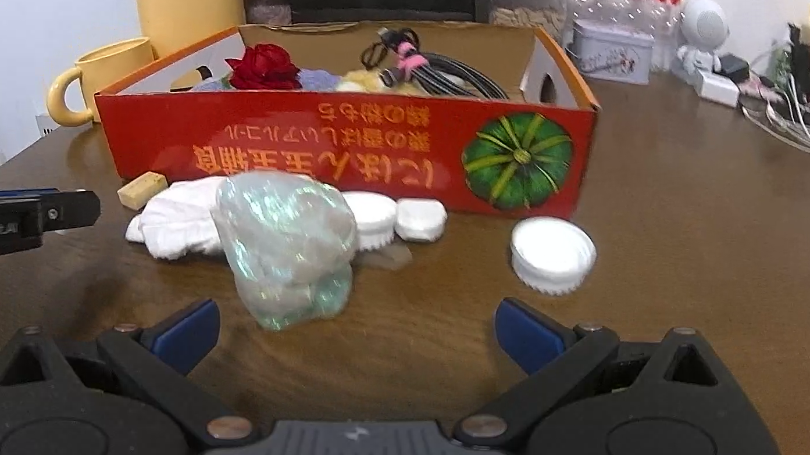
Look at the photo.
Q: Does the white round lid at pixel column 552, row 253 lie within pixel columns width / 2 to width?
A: Yes.
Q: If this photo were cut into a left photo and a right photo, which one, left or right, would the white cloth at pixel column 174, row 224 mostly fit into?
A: Left.
